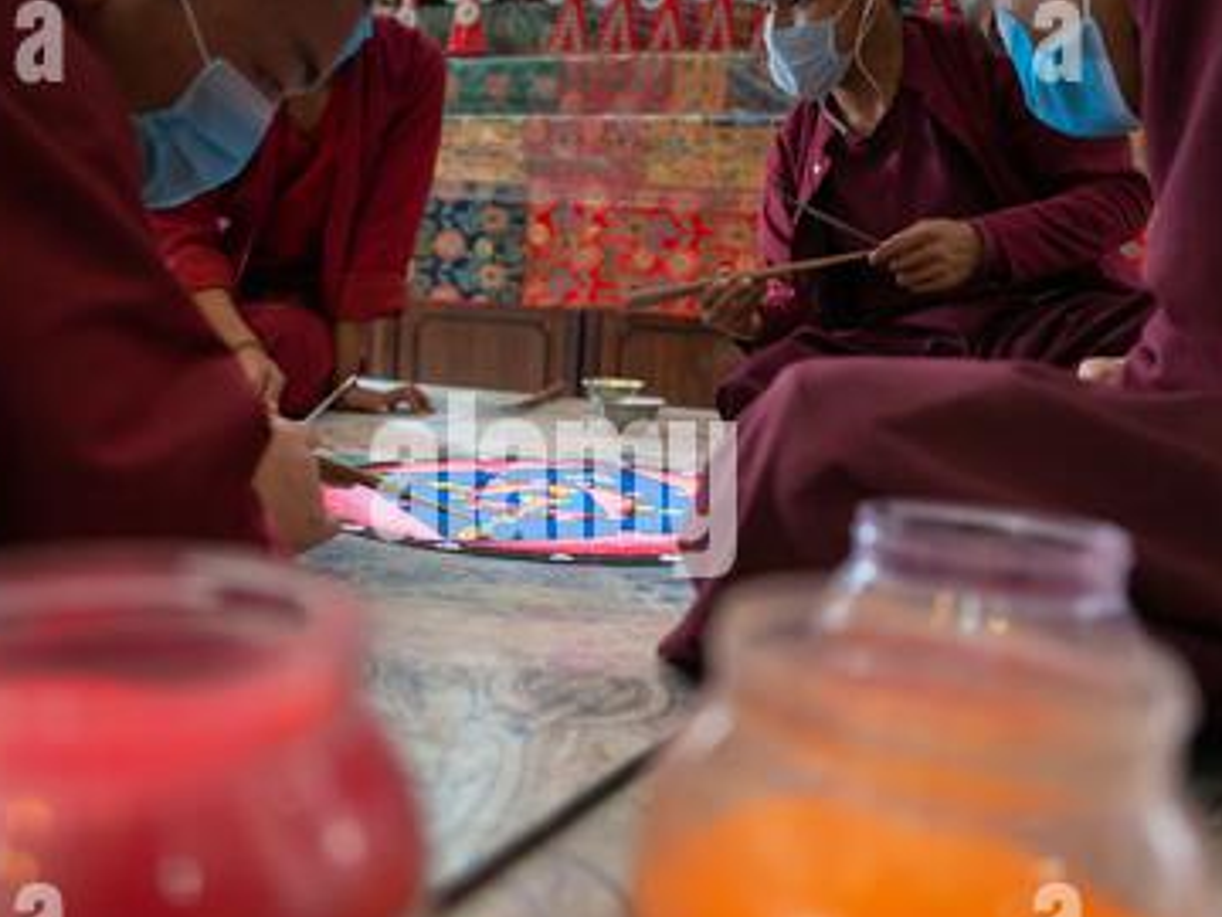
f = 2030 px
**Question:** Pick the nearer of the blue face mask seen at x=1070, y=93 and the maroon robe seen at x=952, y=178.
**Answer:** The blue face mask.

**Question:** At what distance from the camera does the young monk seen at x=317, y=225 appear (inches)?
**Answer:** 99.5in.

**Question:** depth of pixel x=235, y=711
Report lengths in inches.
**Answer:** 25.5in.

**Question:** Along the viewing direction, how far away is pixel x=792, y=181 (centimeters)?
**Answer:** 246.7cm.

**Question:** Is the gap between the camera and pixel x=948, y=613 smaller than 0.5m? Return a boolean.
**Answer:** False

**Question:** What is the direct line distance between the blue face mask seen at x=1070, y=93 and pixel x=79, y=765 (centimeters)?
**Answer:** 102.9cm.

